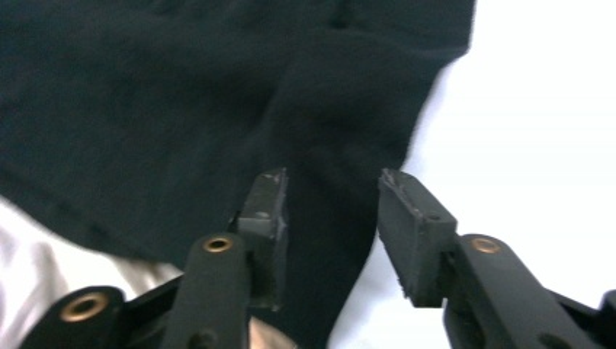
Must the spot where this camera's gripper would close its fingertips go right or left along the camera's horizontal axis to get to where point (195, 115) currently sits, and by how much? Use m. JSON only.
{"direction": "left", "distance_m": 0.077}

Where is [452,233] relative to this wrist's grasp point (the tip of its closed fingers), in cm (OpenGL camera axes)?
(2.3, -0.7, 4.3)

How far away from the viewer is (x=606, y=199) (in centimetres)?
13.6

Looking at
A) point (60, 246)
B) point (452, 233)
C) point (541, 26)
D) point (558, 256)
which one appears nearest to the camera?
point (452, 233)

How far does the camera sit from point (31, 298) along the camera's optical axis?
17.1 cm

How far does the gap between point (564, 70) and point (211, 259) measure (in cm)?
18.0

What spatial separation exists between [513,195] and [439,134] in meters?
0.043

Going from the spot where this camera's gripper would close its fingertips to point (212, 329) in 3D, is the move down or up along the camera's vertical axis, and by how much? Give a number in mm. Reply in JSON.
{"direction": "down", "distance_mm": 18}

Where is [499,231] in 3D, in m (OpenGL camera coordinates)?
(0.086, -0.026, -0.142)

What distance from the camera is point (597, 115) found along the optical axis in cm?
14.3

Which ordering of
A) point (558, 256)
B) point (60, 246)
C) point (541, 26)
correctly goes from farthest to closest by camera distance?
point (60, 246)
point (541, 26)
point (558, 256)

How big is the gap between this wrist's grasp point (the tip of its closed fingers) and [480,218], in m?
0.078

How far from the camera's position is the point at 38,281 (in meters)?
0.174

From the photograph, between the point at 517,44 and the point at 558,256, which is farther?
the point at 517,44

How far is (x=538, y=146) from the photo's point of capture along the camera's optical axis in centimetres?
14.6

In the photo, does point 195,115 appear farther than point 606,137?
Yes

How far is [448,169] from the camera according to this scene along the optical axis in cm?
15.0

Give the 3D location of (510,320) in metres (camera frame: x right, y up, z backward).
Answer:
(0.032, -0.023, -0.050)

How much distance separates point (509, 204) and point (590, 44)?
88mm

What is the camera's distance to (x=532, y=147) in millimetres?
146

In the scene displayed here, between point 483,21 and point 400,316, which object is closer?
point 400,316

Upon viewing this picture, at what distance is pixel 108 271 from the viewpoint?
173 millimetres

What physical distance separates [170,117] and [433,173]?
15.4cm

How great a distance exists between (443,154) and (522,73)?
57 millimetres

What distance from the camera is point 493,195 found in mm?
145

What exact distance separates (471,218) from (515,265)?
90mm

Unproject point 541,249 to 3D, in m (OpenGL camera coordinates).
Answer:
(0.102, -0.033, -0.137)
